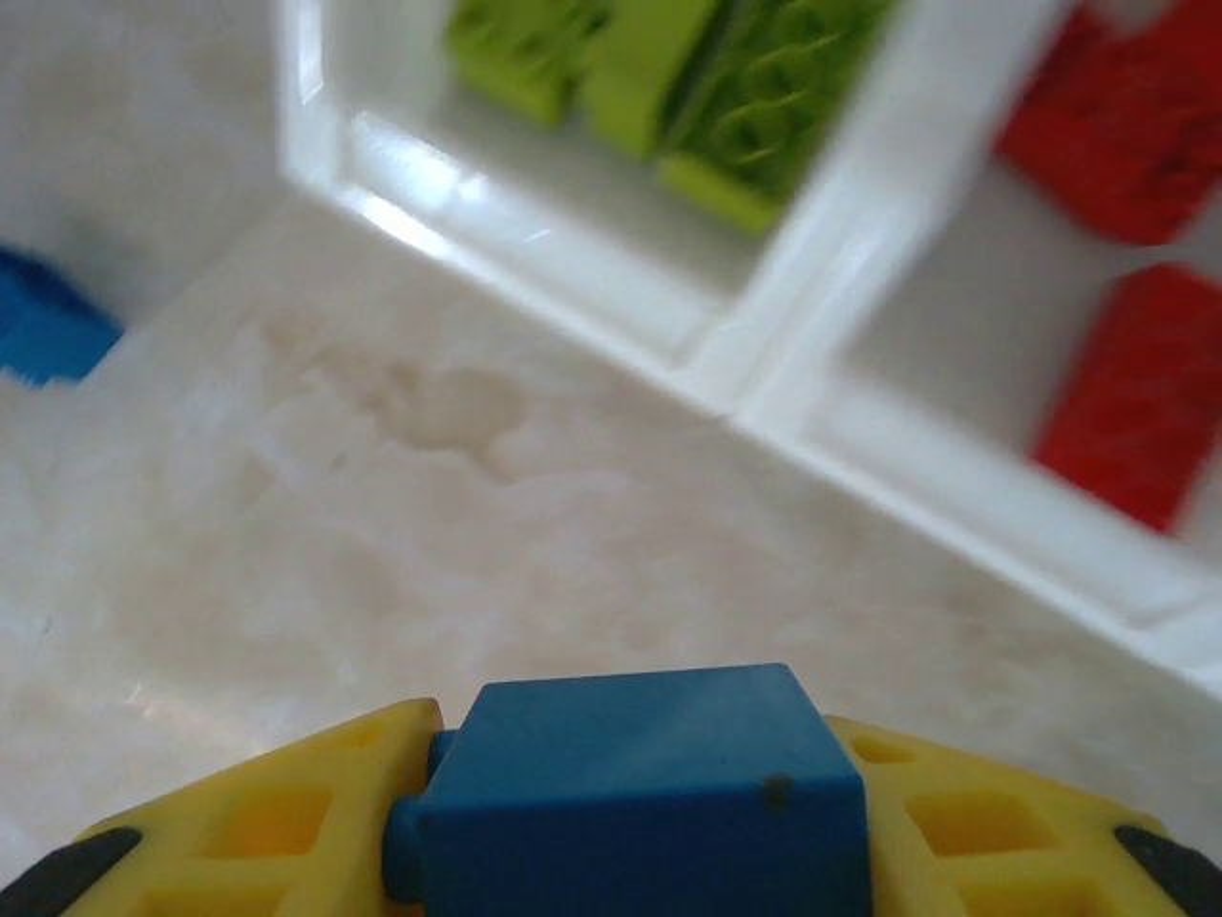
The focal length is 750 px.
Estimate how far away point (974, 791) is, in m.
0.07
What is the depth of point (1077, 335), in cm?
20.1
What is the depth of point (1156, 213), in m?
0.18
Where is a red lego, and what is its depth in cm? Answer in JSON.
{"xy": [1114, 128], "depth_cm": 18.2}
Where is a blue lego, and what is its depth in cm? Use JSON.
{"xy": [676, 793], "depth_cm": 6.3}
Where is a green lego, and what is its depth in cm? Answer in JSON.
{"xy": [757, 119], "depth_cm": 18.2}
